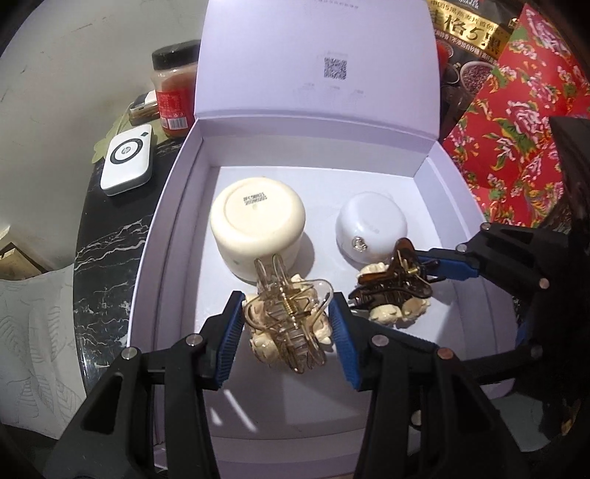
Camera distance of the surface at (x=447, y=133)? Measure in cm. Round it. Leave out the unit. 18
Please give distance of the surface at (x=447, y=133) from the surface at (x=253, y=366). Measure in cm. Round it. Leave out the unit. 27
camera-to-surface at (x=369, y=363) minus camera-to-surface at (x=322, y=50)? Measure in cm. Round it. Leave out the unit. -7
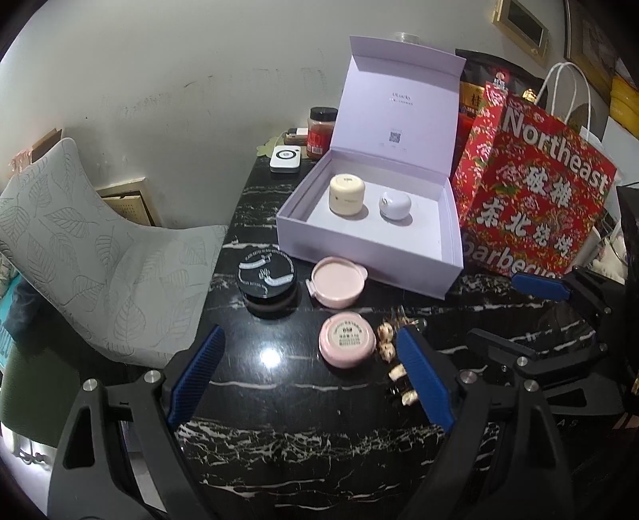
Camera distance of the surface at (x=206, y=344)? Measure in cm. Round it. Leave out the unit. 9
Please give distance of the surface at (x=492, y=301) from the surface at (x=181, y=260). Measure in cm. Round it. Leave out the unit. 76
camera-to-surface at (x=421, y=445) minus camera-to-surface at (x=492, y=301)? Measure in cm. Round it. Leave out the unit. -11
